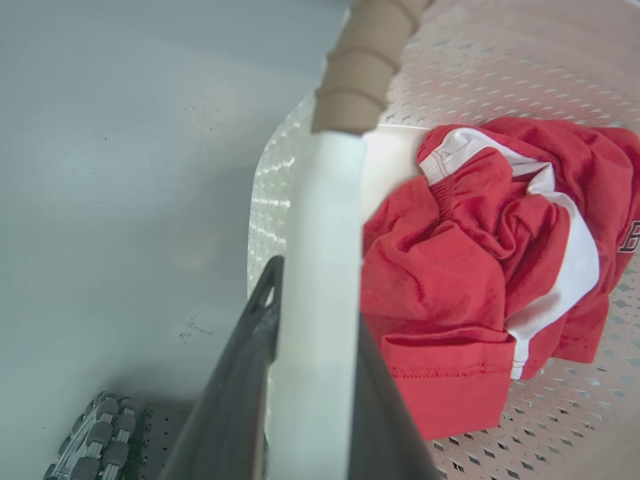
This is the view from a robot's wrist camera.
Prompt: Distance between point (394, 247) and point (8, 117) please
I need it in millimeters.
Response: 203

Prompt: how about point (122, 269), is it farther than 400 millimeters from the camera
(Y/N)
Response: N

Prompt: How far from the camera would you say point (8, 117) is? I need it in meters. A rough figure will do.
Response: 0.14

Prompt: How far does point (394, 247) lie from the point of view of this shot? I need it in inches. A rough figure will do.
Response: 7

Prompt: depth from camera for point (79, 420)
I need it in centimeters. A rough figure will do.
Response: 17

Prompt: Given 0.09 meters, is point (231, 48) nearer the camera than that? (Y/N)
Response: N

